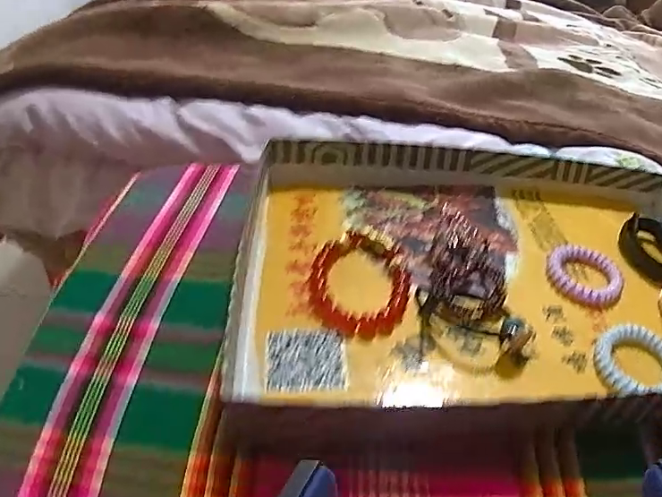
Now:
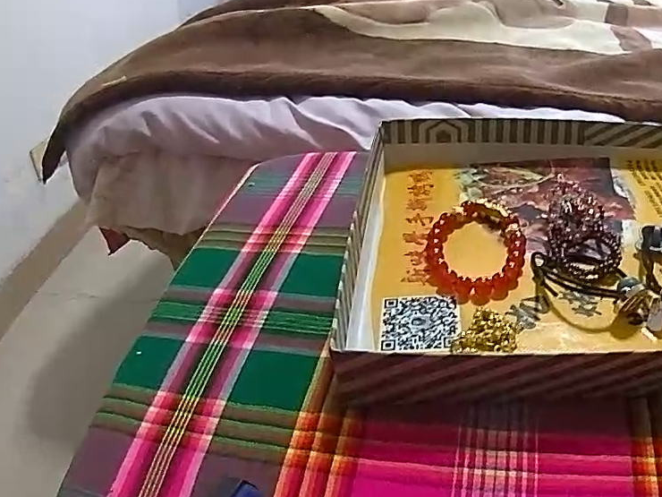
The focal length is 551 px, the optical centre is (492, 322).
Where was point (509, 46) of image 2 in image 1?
[395, 57]
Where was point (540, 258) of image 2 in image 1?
[425, 293]
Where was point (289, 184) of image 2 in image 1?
[170, 199]
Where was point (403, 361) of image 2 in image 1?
[290, 401]
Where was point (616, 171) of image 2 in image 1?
[500, 201]
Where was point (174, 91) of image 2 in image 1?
[59, 85]
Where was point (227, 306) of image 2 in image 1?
[109, 335]
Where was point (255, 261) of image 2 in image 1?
[135, 285]
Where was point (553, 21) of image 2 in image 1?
[441, 33]
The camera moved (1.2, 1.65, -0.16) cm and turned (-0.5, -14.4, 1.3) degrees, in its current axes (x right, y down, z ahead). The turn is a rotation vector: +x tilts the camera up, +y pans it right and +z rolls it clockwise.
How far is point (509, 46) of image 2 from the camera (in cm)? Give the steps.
Same point in image 1: (395, 57)
Lens distortion: too large to triangulate
Depth by eye ≈ 78.6 cm
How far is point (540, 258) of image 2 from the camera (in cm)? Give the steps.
Same point in image 1: (425, 293)
Lens distortion: small
Corrected for the turn = (425, 293) rotated by (0.5, 14.4, -1.3) degrees = (564, 288)
Disparity in y = 288 - 258 = 30 px
Pixels from centre = 288 - 322 = -34 px
Depth = (focal length * move down - pixels from centre * move ahead) / disparity = (551 * 1.65 - (-34) * (-0.16)) / 30 = (909.15 - 5.44) / 30 = 903.71 / 30 = 30.1 cm
